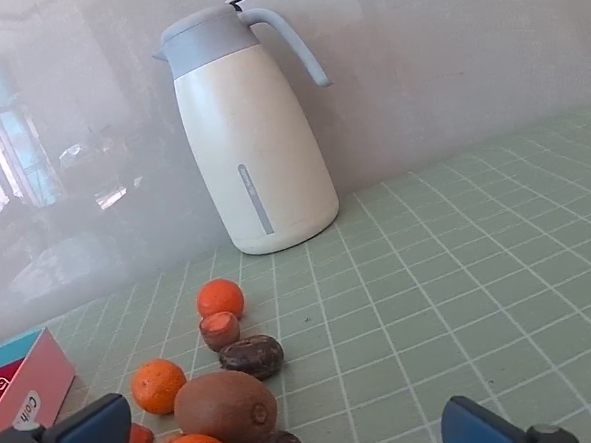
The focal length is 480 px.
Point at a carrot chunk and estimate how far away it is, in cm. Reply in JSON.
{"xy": [220, 331], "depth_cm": 35.2}
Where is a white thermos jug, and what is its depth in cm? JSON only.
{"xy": [258, 151], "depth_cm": 45.7}
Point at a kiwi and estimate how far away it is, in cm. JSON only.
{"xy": [227, 413], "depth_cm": 23.7}
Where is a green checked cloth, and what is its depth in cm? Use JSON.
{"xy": [558, 267], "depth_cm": 28.4}
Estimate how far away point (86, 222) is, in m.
0.610
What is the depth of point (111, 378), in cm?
40.4
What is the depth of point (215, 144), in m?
0.463
